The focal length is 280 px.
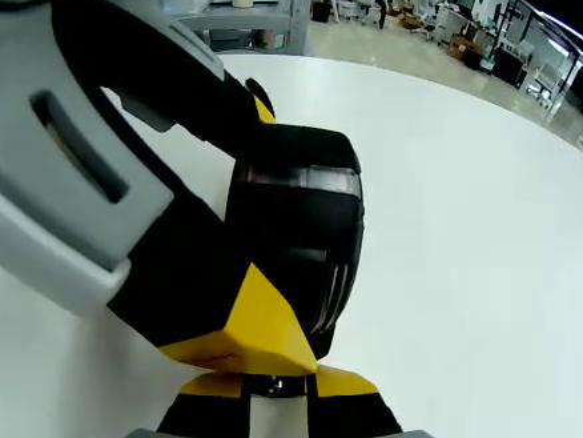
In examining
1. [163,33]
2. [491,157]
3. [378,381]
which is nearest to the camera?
[163,33]

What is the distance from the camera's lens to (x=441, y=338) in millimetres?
138

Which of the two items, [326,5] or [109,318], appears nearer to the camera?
[109,318]

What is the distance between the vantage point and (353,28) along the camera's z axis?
3323mm

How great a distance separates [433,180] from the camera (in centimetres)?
21.9

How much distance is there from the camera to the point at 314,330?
0.289 feet

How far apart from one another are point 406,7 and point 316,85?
558.9 centimetres

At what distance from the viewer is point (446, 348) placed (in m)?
0.134

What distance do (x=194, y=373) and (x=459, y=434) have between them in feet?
0.493

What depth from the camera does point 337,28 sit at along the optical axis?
3195 mm

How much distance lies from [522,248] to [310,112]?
236 millimetres

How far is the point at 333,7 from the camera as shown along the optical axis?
10.852 ft

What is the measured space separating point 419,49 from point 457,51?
783 mm

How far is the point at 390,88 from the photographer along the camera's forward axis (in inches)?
12.70

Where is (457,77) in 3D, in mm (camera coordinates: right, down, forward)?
(2006, -1735, 2678)

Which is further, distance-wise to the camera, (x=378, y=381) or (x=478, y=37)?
(x=478, y=37)

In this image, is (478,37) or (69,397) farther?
(478,37)

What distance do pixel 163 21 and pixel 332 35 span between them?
3625 mm

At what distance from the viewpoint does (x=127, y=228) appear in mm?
39

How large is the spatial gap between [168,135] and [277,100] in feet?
0.372

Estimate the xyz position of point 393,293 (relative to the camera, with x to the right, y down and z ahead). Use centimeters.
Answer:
(6.0, 4.3, 15.3)

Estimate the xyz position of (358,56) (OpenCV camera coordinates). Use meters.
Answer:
(0.693, -1.672, 2.495)

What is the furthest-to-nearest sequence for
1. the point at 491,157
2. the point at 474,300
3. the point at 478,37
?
the point at 478,37
the point at 491,157
the point at 474,300
